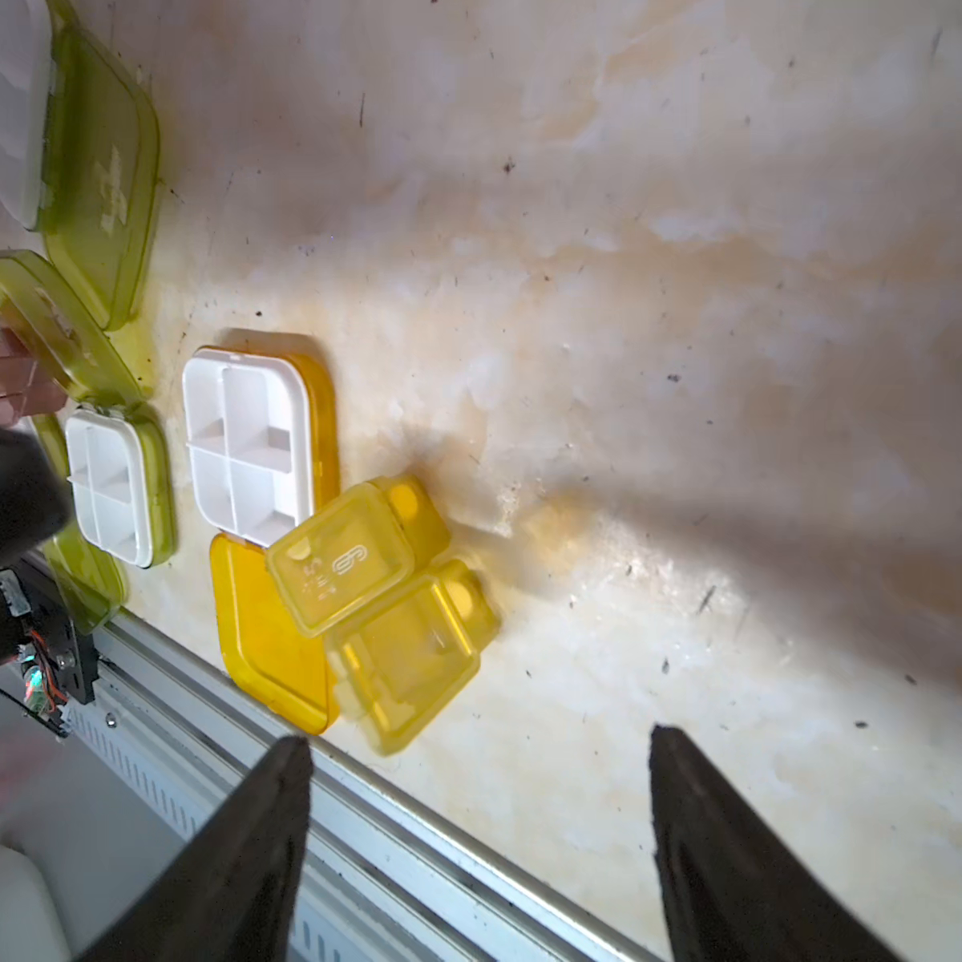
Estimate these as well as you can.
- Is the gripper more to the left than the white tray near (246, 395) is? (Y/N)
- N
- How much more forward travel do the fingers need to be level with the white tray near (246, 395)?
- 11 cm
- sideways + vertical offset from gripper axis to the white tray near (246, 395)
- left by 8 cm and up by 3 cm
